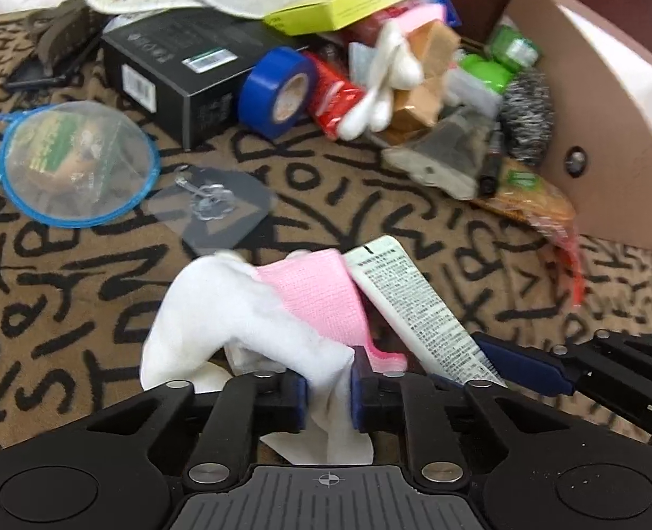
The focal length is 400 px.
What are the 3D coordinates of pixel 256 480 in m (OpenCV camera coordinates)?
(-0.012, 0.036, 0.059)

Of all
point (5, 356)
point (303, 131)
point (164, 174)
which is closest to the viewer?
point (5, 356)

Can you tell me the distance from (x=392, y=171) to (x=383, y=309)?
115 millimetres

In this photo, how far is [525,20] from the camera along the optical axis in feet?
1.04

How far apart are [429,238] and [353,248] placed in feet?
0.17

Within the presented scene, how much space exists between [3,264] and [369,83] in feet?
0.79

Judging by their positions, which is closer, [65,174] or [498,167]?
[65,174]

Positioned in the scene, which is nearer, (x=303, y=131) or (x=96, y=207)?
(x=96, y=207)

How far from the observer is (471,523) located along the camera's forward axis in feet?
0.15

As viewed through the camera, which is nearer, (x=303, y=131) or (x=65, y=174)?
(x=65, y=174)

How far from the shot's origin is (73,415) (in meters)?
0.14

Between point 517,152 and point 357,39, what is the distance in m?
0.16

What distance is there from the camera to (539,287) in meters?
0.24

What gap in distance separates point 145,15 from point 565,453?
31.6 centimetres

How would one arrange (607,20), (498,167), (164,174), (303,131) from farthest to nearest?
(607,20) → (303,131) → (498,167) → (164,174)

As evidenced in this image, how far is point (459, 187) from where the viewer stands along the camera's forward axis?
212mm

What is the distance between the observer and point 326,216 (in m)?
0.22

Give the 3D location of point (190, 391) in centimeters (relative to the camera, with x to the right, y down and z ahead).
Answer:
(-3.3, 3.1, 9.0)

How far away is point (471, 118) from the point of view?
27.6 cm

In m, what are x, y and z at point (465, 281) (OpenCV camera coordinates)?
(0.083, 0.010, 0.224)

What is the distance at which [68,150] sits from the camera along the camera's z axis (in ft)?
0.59

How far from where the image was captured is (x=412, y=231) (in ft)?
0.77

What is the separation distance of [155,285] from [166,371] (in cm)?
6.5
